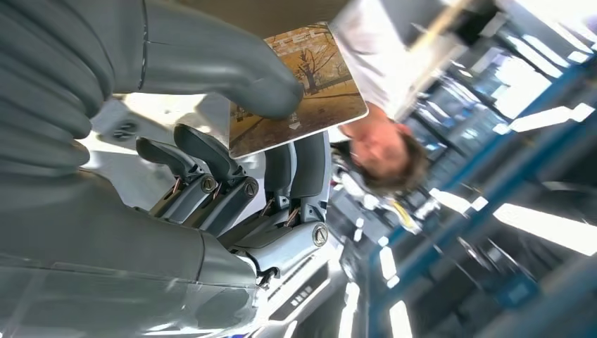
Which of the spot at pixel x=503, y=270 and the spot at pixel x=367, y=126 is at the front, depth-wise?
The spot at pixel x=367, y=126.
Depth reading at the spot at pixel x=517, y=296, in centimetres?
~180 centimetres.
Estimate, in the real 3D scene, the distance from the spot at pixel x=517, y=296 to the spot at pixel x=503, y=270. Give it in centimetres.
~16 centimetres.
